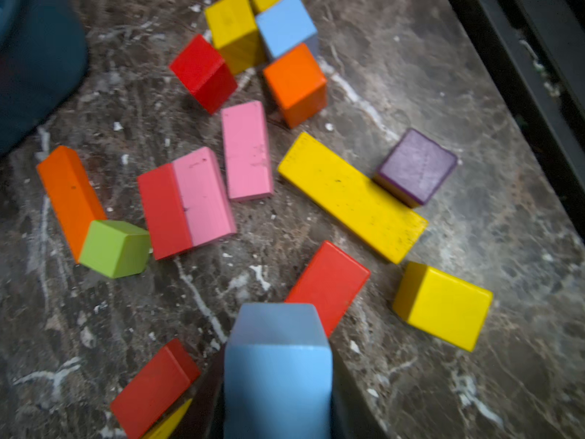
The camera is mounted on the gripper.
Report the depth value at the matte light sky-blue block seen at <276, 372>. approximately 68 millimetres
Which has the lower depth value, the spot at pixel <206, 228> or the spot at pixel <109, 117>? the spot at pixel <206, 228>
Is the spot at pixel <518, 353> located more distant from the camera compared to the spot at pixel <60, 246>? no
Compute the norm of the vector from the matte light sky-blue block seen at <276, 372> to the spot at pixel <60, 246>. approximately 231 millimetres
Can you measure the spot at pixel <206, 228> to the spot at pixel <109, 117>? approximately 136 millimetres
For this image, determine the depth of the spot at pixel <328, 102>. approximately 172 millimetres
